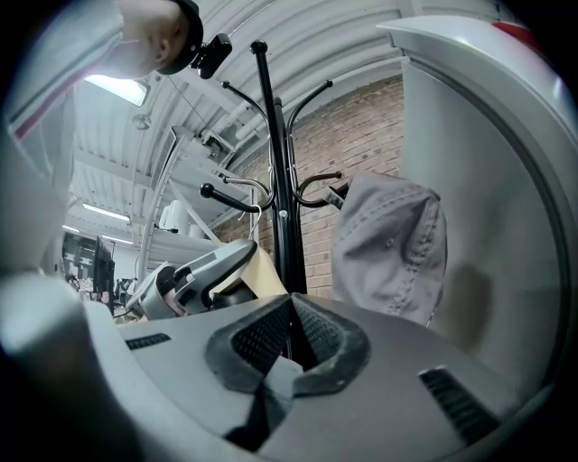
is the spot at [230, 280] nearer to camera compared to the spot at [201, 135]
Reply YES or NO.
Answer:
YES.
Of the spot at [249, 177] and the spot at [371, 183], is the latter farther from the camera? Reply YES or NO.
Answer:
NO.
For this image, determine the depth of the spot at [394, 254]. Use millimeters.
Answer:
100
So how far away from us is the spot at [257, 123] in this picture? Use millimeters.
Answer:
1023
For this image, is the spot at [381, 184] less than 300 mm away from the camera? Reply YES or NO.
Answer:
YES.
The spot at [201, 135] and the spot at [381, 184]: distance? Use millimeters.
Answer:
1991
